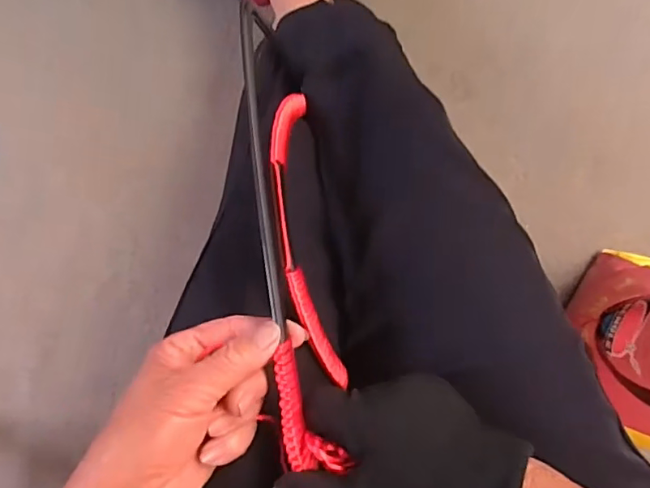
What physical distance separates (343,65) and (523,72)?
46.7 cm

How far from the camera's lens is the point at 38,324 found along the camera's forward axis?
79.2 centimetres

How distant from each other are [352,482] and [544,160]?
68.7cm

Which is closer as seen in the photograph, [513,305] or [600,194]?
[513,305]

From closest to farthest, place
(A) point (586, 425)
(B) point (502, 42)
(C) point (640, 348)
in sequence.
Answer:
(A) point (586, 425)
(C) point (640, 348)
(B) point (502, 42)

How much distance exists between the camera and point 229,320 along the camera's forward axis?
0.319 metres

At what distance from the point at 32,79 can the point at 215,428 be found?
739 millimetres

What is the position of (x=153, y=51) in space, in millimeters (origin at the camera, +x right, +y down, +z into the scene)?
(-275, -309, 802)

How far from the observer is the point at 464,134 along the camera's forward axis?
79.4 cm

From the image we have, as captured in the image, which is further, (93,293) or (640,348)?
(93,293)

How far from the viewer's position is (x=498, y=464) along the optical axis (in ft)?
0.850

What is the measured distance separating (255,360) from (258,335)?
1.4 centimetres

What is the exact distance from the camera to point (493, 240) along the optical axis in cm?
38.4

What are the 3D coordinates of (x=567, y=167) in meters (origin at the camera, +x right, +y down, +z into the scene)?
(0.396, -0.126, 0.831)

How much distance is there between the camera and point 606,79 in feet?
2.718

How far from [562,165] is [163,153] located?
64.2 centimetres

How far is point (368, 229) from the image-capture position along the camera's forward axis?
0.380 metres

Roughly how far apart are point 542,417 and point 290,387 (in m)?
0.179

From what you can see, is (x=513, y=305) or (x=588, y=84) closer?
(x=513, y=305)

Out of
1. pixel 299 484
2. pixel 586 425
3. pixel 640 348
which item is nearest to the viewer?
pixel 299 484

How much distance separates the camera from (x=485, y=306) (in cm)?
37.6

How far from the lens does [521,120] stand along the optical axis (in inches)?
31.34

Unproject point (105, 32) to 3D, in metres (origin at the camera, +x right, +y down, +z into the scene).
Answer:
(-0.351, -0.340, 0.799)
